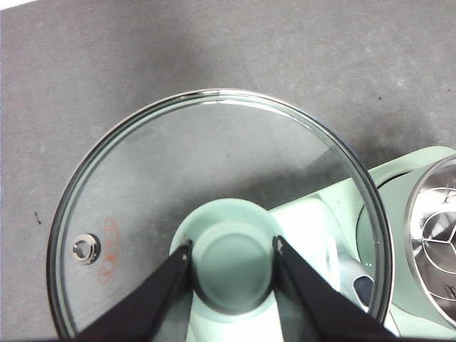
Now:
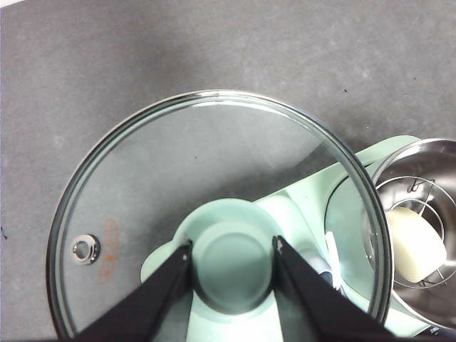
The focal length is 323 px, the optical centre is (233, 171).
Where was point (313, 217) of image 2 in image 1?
[346, 222]
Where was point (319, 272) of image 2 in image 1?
[358, 277]
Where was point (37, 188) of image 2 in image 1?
hidden
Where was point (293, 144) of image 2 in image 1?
[325, 148]
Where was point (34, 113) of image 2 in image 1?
[73, 103]
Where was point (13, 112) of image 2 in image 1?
[53, 101]
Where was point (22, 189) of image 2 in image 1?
[58, 177]
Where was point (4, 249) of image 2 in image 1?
[38, 234]
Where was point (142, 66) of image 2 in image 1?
[179, 63]
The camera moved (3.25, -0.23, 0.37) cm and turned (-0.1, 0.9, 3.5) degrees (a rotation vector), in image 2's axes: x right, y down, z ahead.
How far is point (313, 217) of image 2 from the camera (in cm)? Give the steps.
Match in image 1: (346, 222)
Lens distortion: small
Corrected for the turn = (346, 222) rotated by (0.1, -0.9, -3.5) degrees = (343, 214)
Disparity in x = 343 - 313 = 30 px
Pixels from centre = 343 - 233 = 110 px
Depth = (focal length · move right - pixels from centre · move ahead) / disparity = (323 · 3.25 - 110 · 0.37) / 30 = (1049.75 - 40.7) / 30 = 1009.05 / 30 = 33.6 cm
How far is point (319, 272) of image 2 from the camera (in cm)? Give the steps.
Match in image 1: (358, 277)
Lens distortion: small
Corrected for the turn = (358, 277) rotated by (0.1, -0.9, -3.5) degrees = (358, 268)
Disparity in x = 358 - 319 = 39 px
Pixels from centre = 358 - 233 = 125 px
Depth = (focal length · move right - pixels from centre · move ahead) / disparity = (323 · 3.25 - 125 · 0.37) / 39 = (1049.75 - 46.25) / 39 = 1003.5 / 39 = 25.7 cm
